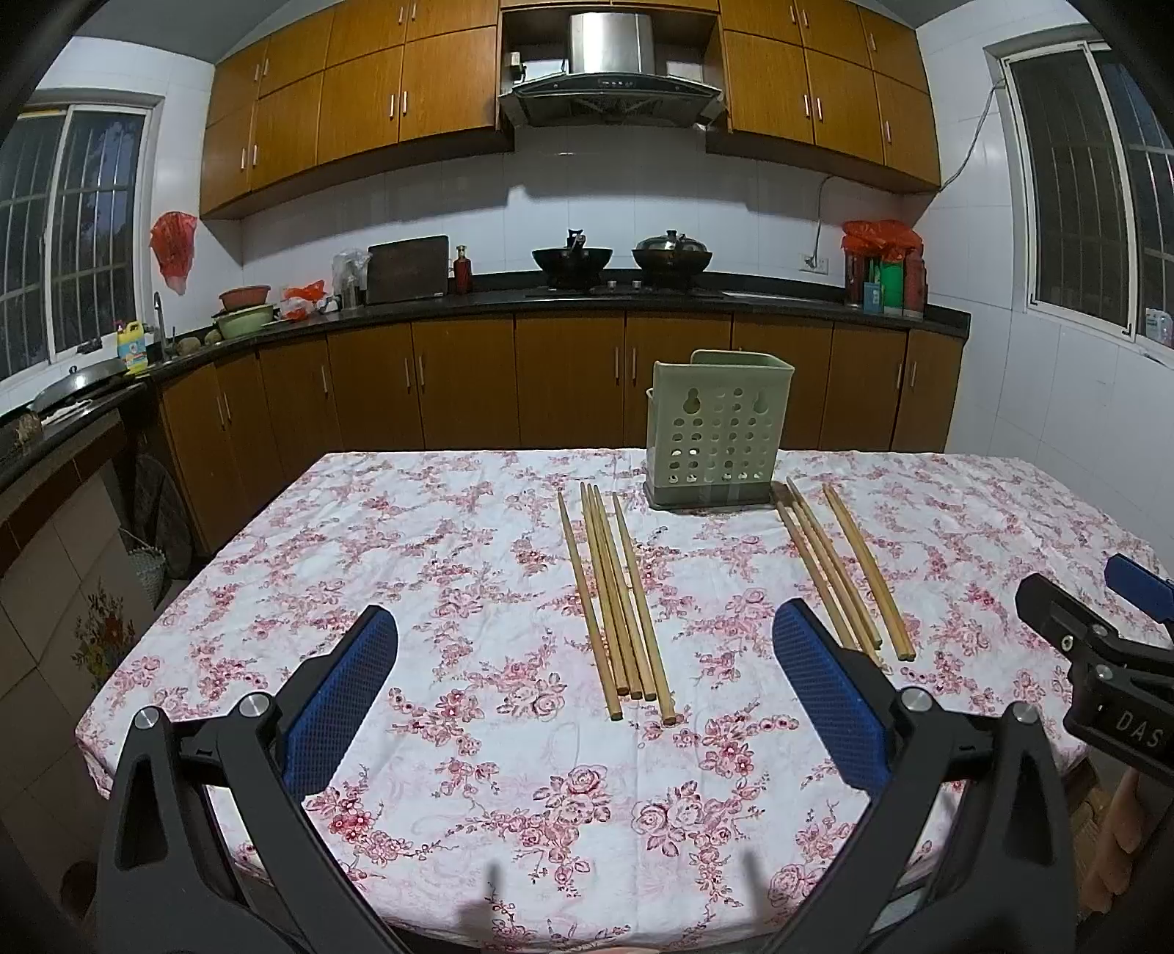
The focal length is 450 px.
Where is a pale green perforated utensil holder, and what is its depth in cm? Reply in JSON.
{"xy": [717, 432], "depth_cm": 40.8}
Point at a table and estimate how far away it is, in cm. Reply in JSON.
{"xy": [441, 528], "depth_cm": 40.4}
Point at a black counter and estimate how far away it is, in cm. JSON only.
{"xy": [489, 300], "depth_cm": 152.6}
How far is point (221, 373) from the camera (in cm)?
129.5
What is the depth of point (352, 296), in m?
1.86
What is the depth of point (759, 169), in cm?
168.3
